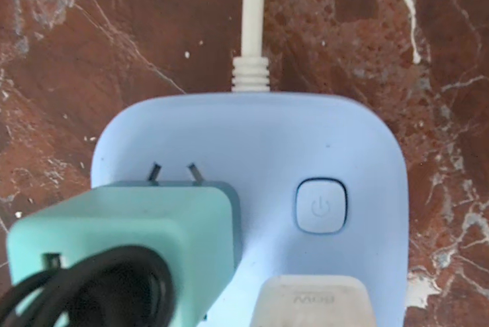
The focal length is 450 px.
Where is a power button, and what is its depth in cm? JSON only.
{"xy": [320, 194], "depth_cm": 12.9}
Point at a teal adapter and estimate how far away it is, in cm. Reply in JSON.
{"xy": [179, 218], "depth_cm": 9.8}
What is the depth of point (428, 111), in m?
0.15
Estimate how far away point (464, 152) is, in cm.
15.7
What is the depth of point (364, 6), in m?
0.15
